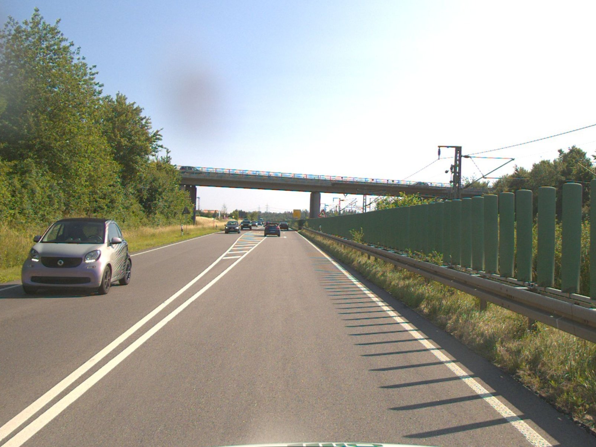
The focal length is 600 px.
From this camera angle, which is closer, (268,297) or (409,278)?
(268,297)

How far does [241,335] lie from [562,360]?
408 centimetres

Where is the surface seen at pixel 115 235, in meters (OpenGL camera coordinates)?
(-4.54, -0.28, -14.99)

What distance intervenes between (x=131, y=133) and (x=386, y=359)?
40.0 metres

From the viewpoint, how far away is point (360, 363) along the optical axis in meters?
6.69

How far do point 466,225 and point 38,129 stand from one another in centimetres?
2381

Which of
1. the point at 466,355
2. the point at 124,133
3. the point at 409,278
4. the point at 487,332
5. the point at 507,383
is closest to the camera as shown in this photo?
the point at 507,383

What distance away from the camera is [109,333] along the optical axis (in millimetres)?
8395

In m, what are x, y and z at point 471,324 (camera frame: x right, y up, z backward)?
(2.53, -1.40, -8.77)

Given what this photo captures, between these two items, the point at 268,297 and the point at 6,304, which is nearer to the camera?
the point at 6,304

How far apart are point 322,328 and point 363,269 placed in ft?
34.7

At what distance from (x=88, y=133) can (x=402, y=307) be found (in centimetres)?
2648

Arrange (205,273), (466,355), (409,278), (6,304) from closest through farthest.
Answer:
(466,355) < (6,304) < (409,278) < (205,273)

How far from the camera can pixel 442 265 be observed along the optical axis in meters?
12.4

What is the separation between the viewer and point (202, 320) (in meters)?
9.50

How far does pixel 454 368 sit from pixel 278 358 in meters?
1.98

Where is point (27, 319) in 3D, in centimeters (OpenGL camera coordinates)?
(-424, -143, -946)

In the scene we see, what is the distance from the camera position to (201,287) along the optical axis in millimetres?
14381

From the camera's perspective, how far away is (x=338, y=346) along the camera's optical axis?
7.73m

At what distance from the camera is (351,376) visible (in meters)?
6.17

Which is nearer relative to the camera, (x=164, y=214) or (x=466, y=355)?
(x=466, y=355)

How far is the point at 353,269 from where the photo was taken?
20.6 m

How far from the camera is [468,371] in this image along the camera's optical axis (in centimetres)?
648
